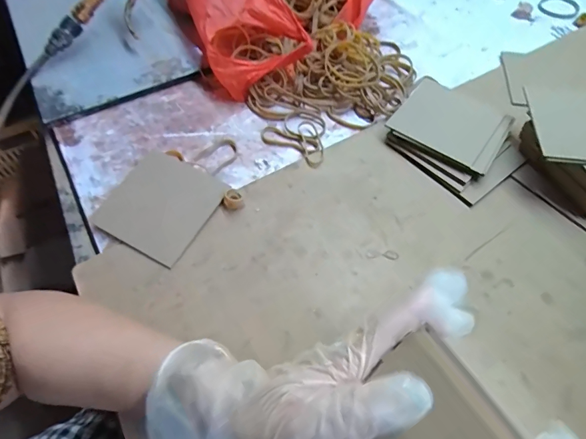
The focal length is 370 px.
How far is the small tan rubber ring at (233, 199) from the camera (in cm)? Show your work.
Edges: (222, 201), (243, 201)
Physical size ≈ 2.3 cm
Apparent size = 243 − 222 = 21 px
Depth = focal length × physical size ÷ apparent size = 370 × 2.3 ÷ 21 = 40.5 cm
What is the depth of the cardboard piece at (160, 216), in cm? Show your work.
Edges: (191, 164), (129, 246)
Physical size ≈ 10.8 cm
Apparent size = √((191 − 129)² + (246 − 164)²) = 103 px
Depth = focal length × physical size ÷ apparent size = 370 × 10.8 ÷ 103 = 38.8 cm
